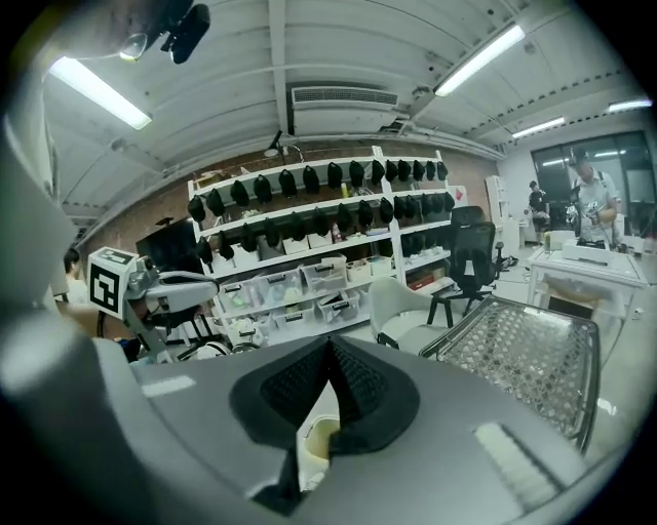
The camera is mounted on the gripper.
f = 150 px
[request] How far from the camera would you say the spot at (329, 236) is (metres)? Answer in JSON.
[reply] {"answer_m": 1.568}
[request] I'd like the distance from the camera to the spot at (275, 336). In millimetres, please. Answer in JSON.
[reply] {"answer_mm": 1530}
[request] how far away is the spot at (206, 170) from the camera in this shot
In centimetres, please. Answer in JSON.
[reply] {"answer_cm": 168.1}
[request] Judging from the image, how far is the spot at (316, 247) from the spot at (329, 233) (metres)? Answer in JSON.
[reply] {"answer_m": 0.202}
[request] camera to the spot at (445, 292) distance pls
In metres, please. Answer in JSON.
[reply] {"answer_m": 1.900}
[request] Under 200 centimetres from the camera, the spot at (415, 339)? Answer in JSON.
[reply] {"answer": true}
